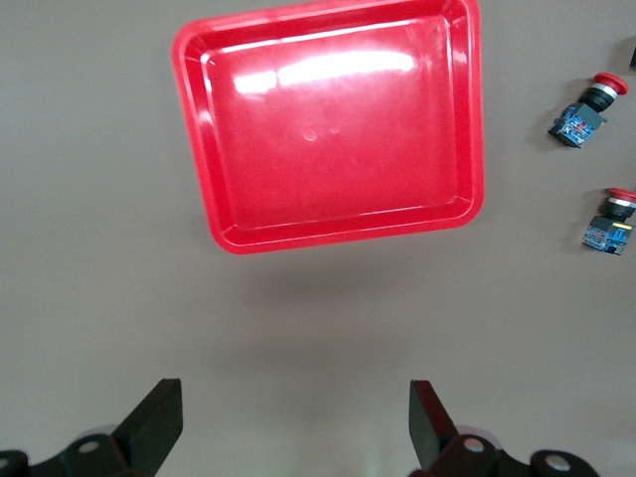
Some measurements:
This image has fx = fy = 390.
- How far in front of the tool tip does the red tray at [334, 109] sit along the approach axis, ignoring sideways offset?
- Around 12.0 inches.
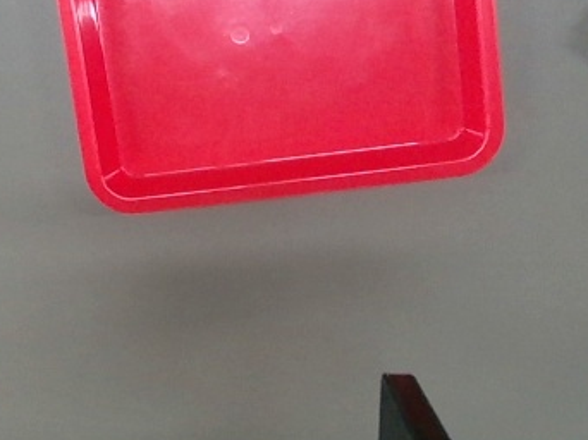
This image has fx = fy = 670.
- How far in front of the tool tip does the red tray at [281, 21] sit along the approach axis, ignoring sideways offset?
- Around 15.1 inches.
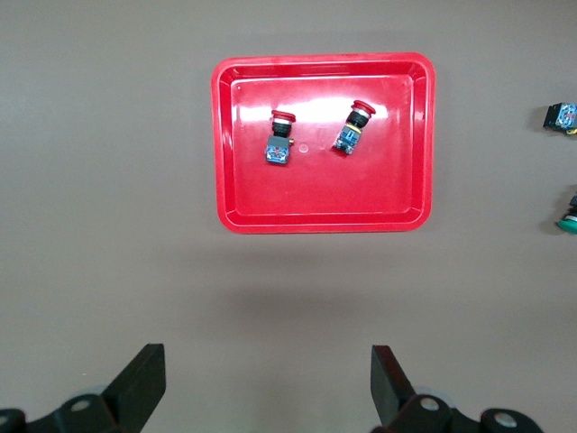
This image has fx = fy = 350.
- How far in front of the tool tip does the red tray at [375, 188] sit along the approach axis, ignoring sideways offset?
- Around 15.9 inches.
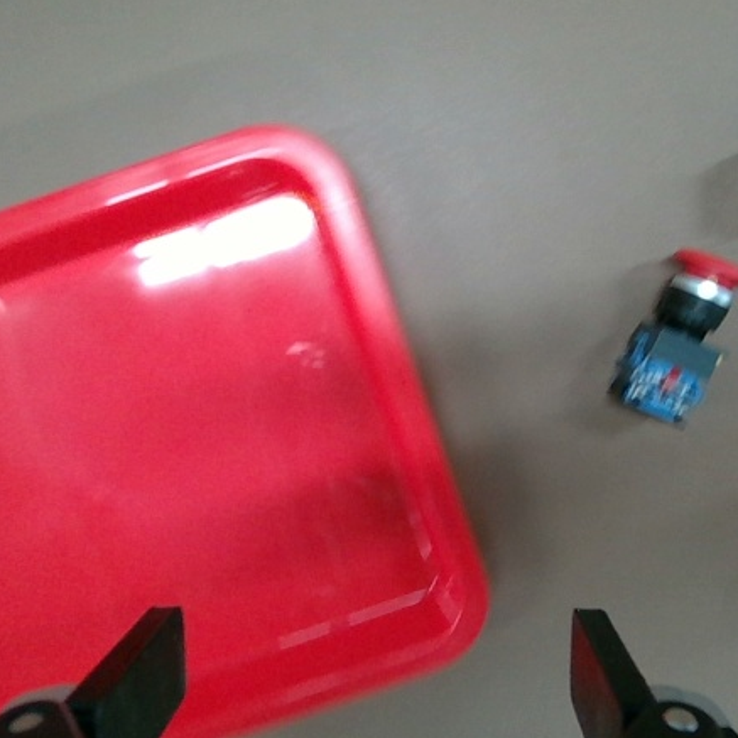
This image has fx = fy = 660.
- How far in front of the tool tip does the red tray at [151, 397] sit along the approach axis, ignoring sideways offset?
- Around 6.1 inches.
